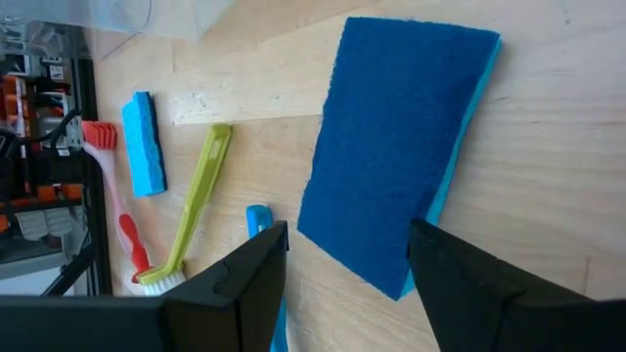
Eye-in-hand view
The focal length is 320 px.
Before grasping the blue sponge seen at [414, 66], should you move the gripper right? Return a boolean.
Answer: true
Side of the red brush with respect to the end effector: left or right?
Answer: left
depth of the blue sponge seen at [414, 66]
In cm, please. A rough figure will do. Number only.
Answer: 12
Should the arm shift up or down, in the image from its camera, to be aimed at the blue sponge seen at [414, 66]?
Answer: up
How much further along its pointing direction must the tool tip go to reach the level of the red brush in cm? A rough figure will do. Number only.
Answer: 31
